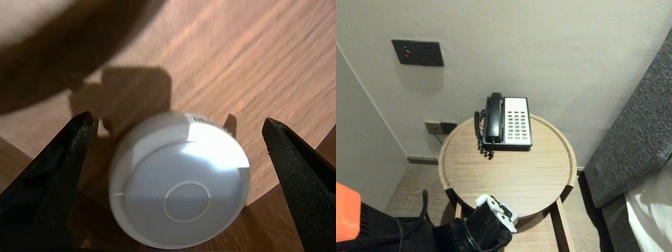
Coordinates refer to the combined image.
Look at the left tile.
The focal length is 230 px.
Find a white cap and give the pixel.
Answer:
(177, 185)

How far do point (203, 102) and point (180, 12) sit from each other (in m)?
0.063

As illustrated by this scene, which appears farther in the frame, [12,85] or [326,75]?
[326,75]

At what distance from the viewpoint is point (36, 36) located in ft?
0.465

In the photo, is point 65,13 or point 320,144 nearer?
point 65,13

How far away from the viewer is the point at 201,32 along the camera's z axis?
0.157m

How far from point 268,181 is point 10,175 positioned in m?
0.195

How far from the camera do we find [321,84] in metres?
0.183

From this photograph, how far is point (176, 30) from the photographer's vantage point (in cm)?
15.4

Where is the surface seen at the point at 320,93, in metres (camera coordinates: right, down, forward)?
(0.122, -0.026, 0.186)

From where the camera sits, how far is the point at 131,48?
0.502 ft

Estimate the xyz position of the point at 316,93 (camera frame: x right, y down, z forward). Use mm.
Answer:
(118, -26, 185)

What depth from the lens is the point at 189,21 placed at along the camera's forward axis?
0.505 feet

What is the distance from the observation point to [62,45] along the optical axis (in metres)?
0.146

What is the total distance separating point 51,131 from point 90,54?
6.1 cm

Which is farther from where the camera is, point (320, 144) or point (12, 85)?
point (320, 144)

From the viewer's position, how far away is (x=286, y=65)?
6.87 inches

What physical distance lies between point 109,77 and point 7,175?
0.087 meters
